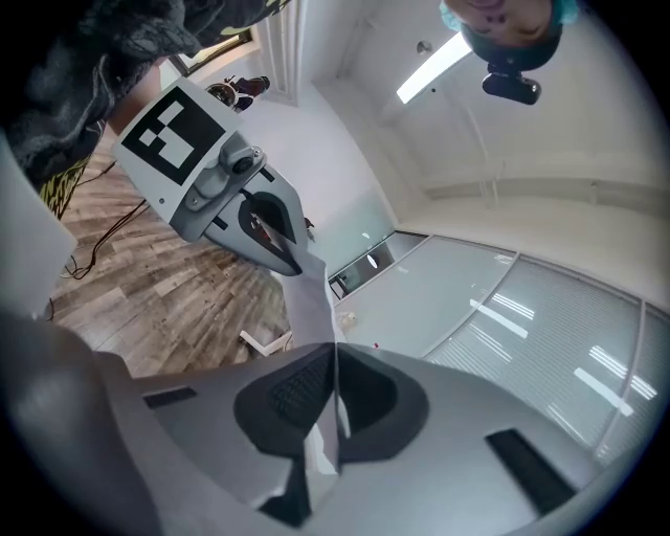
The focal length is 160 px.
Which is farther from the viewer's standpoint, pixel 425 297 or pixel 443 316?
pixel 425 297

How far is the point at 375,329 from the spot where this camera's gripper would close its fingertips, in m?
1.250

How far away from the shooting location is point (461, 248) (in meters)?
1.288

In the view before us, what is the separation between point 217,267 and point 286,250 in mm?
1656

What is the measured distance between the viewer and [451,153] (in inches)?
62.47

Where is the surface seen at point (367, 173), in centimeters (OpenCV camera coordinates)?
(49.6, -145.0, 220.9)

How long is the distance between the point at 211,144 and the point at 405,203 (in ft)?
9.514

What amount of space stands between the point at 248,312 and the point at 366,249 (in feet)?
6.201

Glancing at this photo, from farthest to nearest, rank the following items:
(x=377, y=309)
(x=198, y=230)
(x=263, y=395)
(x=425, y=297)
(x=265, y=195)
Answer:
(x=377, y=309)
(x=425, y=297)
(x=265, y=195)
(x=198, y=230)
(x=263, y=395)

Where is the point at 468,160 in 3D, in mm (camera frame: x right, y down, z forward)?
(1718, -1381, 1455)

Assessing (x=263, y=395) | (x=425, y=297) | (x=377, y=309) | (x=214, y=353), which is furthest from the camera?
(x=377, y=309)

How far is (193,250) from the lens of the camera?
1.151 m

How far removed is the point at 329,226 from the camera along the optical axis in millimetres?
2285

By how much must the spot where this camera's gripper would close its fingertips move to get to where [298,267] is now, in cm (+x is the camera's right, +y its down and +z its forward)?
(-3.2, -5.3, 5.9)

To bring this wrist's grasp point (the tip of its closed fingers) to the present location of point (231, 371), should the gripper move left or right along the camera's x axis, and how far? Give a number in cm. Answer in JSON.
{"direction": "left", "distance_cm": 3.8}

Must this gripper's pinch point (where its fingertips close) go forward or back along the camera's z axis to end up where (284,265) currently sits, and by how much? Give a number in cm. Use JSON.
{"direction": "forward", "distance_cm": 5.2}

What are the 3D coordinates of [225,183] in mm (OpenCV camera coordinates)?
(-90, -68, 105)

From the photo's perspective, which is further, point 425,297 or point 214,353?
point 425,297

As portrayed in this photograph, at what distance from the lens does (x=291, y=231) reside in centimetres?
16.1

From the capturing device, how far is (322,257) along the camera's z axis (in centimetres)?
237.9

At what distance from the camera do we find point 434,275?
1.268 m

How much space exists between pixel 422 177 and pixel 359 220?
4.623 feet

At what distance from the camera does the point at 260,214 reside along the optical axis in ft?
0.531

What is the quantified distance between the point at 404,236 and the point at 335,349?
2.492 m

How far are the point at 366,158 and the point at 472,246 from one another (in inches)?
76.49

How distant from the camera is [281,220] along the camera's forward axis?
15.6cm

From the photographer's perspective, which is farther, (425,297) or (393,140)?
(393,140)
